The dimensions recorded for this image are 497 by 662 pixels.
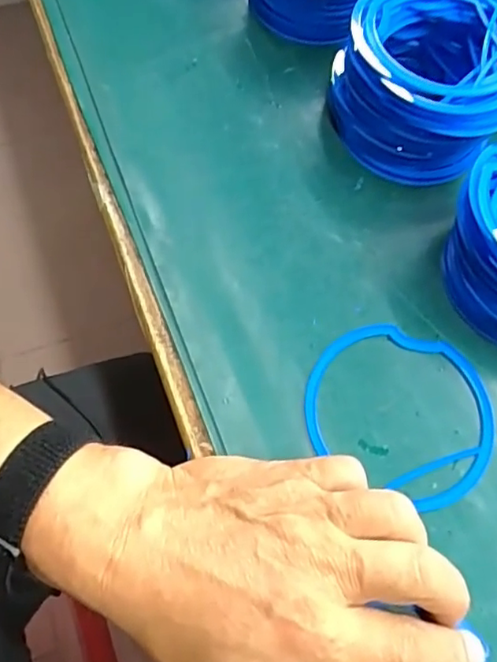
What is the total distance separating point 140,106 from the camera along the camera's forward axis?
39.3 cm

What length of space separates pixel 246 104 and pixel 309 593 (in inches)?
11.34

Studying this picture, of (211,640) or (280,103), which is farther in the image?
(280,103)

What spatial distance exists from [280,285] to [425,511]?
0.135m

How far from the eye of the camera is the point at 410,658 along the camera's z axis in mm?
241

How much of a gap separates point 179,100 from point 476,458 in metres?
0.283

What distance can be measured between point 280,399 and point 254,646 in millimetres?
116

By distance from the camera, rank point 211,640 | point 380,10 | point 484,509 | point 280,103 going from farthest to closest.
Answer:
point 280,103
point 380,10
point 484,509
point 211,640

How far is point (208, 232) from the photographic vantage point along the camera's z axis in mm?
340

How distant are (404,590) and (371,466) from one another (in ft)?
0.238

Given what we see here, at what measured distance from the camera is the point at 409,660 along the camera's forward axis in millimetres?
241

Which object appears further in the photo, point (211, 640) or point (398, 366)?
point (398, 366)

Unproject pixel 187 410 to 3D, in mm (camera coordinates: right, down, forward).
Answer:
(-32, 41, 307)

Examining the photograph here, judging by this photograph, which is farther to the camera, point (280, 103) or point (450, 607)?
point (280, 103)

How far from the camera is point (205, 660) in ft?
0.764

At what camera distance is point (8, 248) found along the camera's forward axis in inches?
50.40

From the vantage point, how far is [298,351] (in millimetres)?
317

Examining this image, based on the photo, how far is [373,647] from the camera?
235mm

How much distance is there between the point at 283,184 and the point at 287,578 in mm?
223

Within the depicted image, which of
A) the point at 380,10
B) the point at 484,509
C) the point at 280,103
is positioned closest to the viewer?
the point at 484,509

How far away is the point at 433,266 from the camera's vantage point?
344 mm

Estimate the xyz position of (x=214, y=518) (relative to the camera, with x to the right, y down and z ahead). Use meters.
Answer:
(-0.014, 0.079, 0.253)

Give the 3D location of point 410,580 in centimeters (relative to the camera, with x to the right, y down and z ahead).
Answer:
(6.2, 9.5, 23.5)
